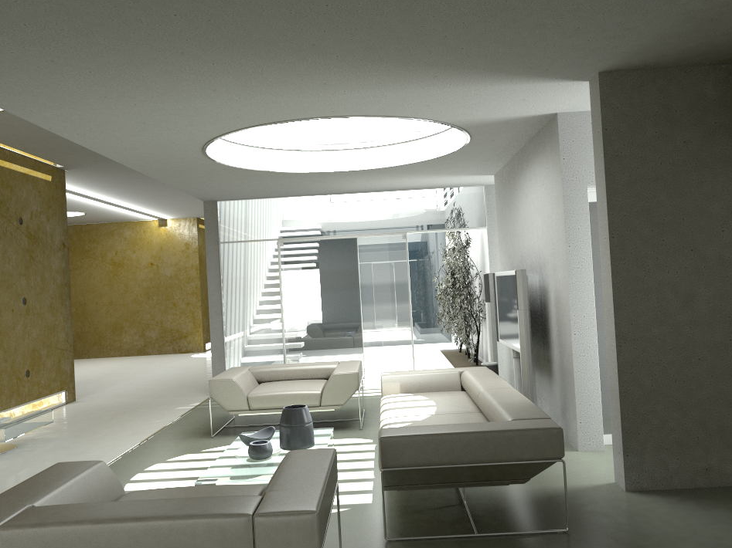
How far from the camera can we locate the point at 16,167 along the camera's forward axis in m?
8.52

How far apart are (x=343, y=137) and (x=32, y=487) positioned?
16.1 ft

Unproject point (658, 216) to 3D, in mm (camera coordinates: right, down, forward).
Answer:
(1878, -370, 4390)

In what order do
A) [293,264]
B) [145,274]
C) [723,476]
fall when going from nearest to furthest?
[723,476] → [293,264] → [145,274]

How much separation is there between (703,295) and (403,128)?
3506mm

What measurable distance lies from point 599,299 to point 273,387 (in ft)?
10.8

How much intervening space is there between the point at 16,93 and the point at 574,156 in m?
4.00

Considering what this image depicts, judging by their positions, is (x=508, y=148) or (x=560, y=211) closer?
(x=560, y=211)

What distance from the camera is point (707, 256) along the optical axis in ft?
14.4

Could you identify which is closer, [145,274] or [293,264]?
[293,264]

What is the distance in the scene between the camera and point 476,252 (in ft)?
34.8

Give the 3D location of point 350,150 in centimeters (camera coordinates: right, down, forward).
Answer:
(-17, -138, 761)

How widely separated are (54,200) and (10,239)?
1.32 metres

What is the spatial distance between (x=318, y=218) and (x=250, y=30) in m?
6.12

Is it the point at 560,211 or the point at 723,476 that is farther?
the point at 560,211

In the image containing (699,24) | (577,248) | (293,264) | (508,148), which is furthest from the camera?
(293,264)

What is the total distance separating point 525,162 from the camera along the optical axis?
6.75 m

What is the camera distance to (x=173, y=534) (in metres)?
2.59

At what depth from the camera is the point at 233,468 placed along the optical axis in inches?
186

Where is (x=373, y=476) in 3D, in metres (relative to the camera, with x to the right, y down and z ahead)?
(0.06, 1.49, 5.05)

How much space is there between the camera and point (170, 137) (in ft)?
18.3

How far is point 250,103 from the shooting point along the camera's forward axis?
15.5ft

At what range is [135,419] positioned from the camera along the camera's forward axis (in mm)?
8004
